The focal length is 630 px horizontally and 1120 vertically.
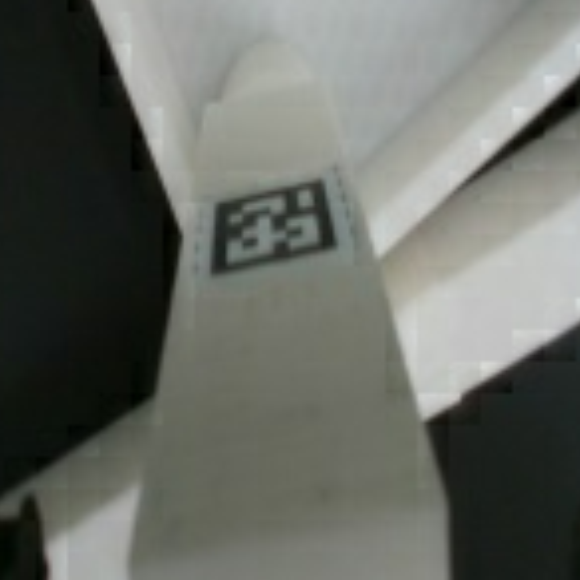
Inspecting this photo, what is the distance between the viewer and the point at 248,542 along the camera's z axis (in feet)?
0.200

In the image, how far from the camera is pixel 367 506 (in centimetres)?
6.1

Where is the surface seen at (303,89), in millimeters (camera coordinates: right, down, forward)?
(3, -28, 155)

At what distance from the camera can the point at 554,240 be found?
0.555 feet

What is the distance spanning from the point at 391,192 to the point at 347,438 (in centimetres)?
10.9

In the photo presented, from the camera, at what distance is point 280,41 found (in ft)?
0.595

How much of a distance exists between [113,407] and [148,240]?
1.40 inches

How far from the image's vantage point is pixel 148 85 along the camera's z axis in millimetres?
159

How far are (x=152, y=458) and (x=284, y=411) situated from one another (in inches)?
0.60

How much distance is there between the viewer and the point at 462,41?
18.4 cm

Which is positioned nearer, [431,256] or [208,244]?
[208,244]

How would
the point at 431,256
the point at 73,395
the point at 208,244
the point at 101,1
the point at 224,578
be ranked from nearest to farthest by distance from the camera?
the point at 224,578 → the point at 208,244 → the point at 101,1 → the point at 431,256 → the point at 73,395

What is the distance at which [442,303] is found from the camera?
0.564 ft

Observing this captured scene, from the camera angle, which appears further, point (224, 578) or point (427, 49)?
point (427, 49)

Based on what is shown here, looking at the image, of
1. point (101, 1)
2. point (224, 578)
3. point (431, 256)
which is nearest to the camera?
point (224, 578)

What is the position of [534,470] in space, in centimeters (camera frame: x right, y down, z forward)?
(8.2, 3.4, 21.9)

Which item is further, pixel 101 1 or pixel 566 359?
pixel 566 359

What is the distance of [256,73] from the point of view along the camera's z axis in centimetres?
17.2

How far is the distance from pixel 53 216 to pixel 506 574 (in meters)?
0.168

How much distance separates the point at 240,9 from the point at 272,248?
9.0cm

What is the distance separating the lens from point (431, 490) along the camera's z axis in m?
0.062

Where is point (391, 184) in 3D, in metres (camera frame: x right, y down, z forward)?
(0.028, -0.016, 0.174)
